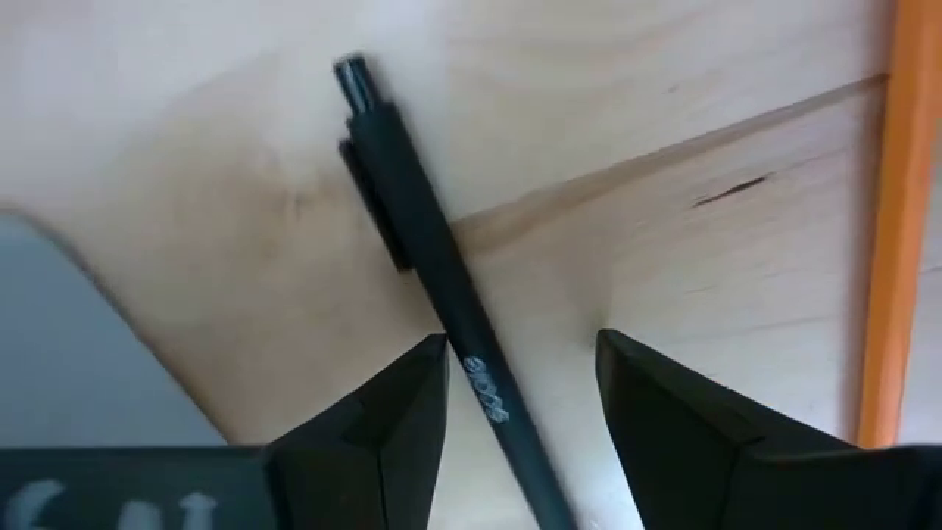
Q: Hooking the orange pencil near (x=914, y=94) and towing it rightward across the picture would take it which way, toward the centre or away from the centre?
A: Away from the centre.
Q: If you rotated the image a full 360 degrees, which side of the orange pencil near (x=914, y=94) would the black pen near (x=377, y=152) be on, right or left?
A: Left.
